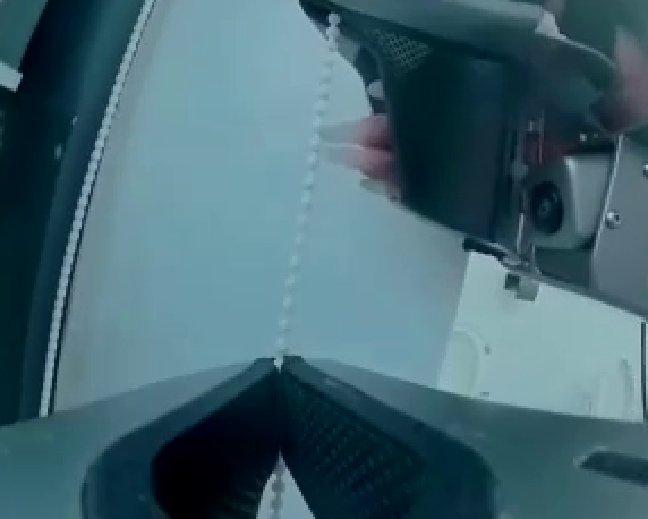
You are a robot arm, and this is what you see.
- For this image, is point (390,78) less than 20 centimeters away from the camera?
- yes
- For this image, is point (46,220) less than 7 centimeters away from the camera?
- no
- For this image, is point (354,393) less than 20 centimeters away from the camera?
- yes
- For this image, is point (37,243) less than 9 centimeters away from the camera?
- no
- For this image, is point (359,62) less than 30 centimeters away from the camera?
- yes
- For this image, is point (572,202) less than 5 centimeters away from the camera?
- no
